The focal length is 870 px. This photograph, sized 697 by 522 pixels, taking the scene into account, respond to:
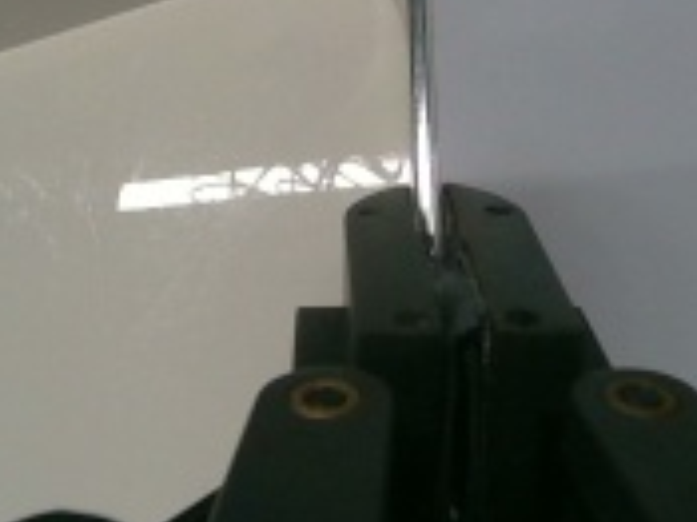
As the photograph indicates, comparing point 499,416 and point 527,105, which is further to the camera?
point 527,105

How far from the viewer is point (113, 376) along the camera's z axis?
0.605 feet

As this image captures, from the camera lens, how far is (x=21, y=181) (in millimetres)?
210

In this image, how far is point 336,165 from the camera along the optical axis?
0.172 m

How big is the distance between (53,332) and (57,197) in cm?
3.3

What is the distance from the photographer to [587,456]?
0.226 feet

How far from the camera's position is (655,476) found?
63mm

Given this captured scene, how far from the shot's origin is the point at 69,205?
20.1cm

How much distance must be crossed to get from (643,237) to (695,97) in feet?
0.100

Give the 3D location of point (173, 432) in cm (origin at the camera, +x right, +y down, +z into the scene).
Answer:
(-3.5, 3.4, 17.4)

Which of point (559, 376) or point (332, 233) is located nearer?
point (559, 376)

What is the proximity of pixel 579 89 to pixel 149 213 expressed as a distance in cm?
9.6

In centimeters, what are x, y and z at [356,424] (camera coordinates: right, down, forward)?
(0.1, 1.3, 6.8)

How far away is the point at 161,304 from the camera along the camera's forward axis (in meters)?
0.183

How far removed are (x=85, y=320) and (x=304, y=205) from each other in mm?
57

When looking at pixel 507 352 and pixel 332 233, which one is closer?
pixel 507 352

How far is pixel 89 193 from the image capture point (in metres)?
0.199

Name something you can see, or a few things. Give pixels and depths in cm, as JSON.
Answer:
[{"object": "white dish", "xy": [49, 332], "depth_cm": 19.5}]
